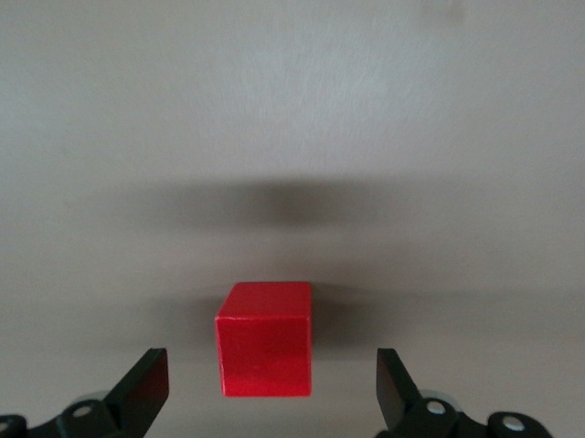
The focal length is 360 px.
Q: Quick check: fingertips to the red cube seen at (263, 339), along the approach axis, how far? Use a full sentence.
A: The gripper's remaining advance to be level with the red cube seen at (263, 339) is 11 mm.
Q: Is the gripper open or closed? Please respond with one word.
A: Open
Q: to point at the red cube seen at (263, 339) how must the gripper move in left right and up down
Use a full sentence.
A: In the plane perpendicular to the gripper's axis, the tool must move to align with the red cube seen at (263, 339) by 5 mm left and 4 mm up.
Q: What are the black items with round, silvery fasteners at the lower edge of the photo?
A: They are the fingers of the gripper.
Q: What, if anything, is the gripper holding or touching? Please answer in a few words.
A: Nothing at all
